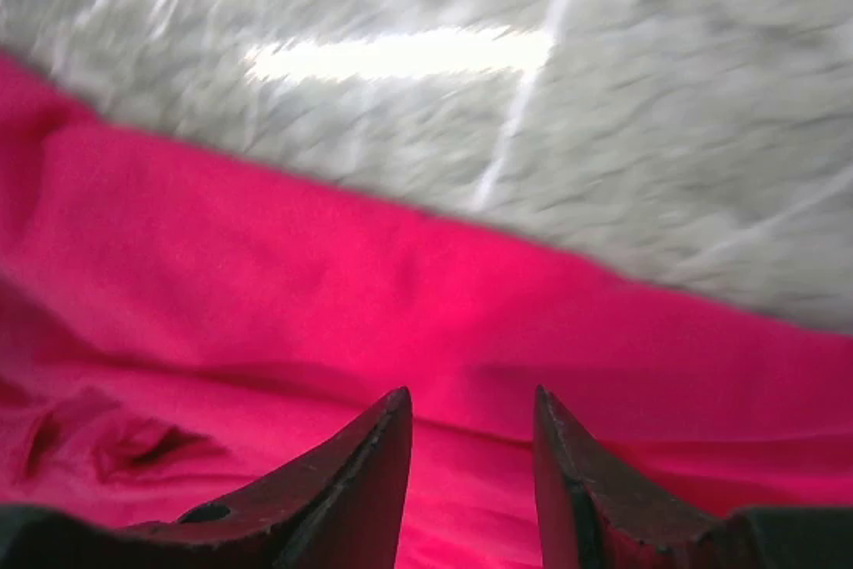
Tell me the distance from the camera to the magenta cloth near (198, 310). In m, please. 0.190 m
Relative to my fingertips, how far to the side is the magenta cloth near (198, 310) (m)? left 0.087 m
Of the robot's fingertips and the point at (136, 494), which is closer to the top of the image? the robot's fingertips
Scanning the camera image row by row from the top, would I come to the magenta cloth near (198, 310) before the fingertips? yes
